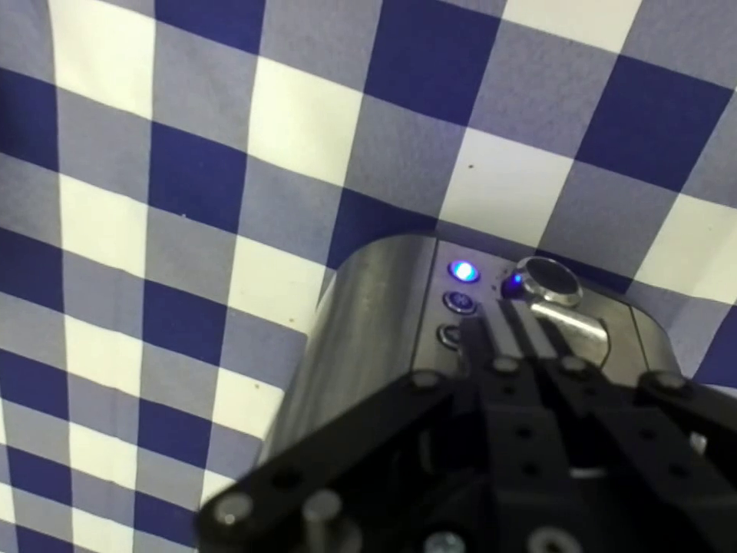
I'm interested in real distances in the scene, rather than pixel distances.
Distance between the spot at pixel (624, 352) and the spot at pixel (559, 173) please
Round it.
~8 centimetres
Work out how far the spot at pixel (585, 40) is from the spot at pixel (563, 61). Round it.
~1 centimetre
Which is the closer of the two, the spot at pixel (559, 173) or the spot at pixel (442, 521)?
The spot at pixel (442, 521)
